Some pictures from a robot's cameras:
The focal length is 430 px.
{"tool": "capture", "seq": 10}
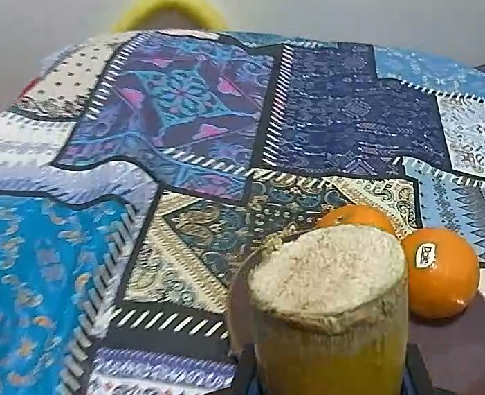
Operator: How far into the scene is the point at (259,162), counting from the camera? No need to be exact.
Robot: 42 cm from the camera.
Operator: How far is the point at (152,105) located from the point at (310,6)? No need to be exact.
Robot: About 99 cm, straight-line.
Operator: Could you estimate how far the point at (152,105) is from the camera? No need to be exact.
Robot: That's 43 cm.
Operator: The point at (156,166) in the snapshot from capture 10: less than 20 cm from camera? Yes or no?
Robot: no
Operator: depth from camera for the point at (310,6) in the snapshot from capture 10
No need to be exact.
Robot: Roughly 123 cm.
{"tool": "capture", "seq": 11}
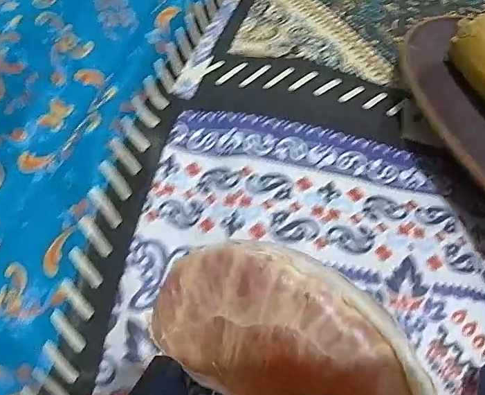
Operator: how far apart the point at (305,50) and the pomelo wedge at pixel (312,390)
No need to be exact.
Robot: Around 15 cm, point to point.
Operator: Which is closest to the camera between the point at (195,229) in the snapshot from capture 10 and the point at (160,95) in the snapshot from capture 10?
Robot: The point at (195,229) in the snapshot from capture 10 is nearer the lens.
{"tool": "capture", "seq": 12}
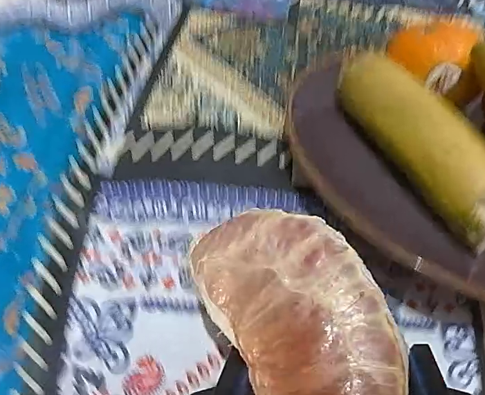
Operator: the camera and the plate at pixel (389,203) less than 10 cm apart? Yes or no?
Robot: no
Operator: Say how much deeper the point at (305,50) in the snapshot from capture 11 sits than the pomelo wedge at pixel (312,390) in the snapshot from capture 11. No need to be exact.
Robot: Depth difference is 9 cm.
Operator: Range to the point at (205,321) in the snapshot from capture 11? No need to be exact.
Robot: Roughly 11 cm from the viewpoint.
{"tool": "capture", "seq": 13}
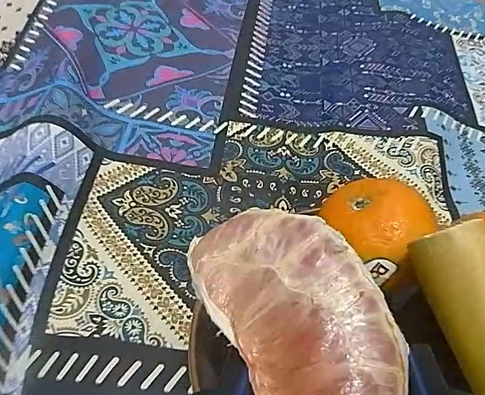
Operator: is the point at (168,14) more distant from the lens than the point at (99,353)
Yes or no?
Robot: yes
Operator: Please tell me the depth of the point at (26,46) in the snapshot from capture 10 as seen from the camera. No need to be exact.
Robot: Roughly 118 cm from the viewpoint.
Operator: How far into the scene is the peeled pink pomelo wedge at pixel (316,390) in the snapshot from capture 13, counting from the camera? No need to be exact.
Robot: 9 cm or so.
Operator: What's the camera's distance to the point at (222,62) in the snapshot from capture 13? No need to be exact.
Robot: About 35 cm from the camera.
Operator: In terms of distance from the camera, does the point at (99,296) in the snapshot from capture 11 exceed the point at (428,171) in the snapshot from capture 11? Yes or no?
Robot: no
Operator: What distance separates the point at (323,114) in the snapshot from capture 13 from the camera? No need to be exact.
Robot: The depth is 32 cm.
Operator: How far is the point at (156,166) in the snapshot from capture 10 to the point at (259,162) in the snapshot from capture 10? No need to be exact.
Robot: Close to 10 cm.
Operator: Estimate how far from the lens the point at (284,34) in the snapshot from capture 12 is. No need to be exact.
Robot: The point at (284,34) in the snapshot from capture 12 sits about 28 cm away.
